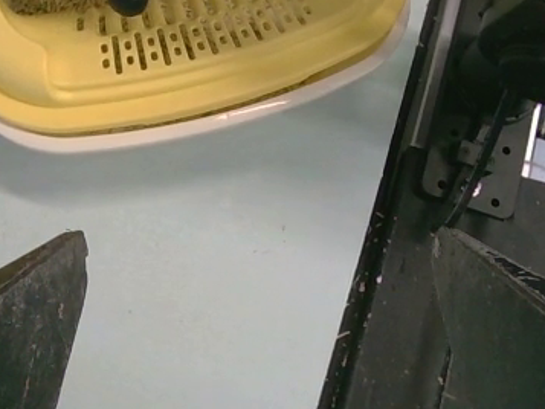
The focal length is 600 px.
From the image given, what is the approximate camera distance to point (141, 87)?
313 millimetres

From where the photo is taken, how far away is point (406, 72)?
1.432 ft

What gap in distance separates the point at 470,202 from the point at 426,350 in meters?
0.10

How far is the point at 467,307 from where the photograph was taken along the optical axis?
0.403 feet

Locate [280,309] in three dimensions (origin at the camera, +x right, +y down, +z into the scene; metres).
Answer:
(0.005, 0.068, 0.397)

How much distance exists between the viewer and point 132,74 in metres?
0.31

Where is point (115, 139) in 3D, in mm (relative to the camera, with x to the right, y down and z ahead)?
(-86, -36, 323)

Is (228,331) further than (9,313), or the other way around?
(228,331)

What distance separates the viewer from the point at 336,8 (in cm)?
33.4

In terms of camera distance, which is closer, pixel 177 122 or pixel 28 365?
pixel 28 365

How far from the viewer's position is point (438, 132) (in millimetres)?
422

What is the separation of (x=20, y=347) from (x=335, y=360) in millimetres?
309

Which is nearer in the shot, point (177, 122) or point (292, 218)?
point (177, 122)

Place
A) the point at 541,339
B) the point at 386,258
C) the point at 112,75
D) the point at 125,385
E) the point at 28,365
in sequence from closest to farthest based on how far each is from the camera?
the point at 541,339
the point at 28,365
the point at 112,75
the point at 125,385
the point at 386,258

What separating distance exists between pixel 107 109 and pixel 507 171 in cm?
27.7

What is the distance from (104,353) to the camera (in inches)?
14.92

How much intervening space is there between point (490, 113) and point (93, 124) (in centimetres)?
26.8

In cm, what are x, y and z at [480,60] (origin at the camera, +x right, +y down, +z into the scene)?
(13.7, -9.5, 38.9)

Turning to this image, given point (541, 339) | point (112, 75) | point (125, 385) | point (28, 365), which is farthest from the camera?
point (125, 385)

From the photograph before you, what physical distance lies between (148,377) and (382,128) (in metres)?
0.23

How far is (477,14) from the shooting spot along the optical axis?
44.3 cm

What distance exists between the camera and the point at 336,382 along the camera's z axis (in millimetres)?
394

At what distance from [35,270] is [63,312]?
0.02m
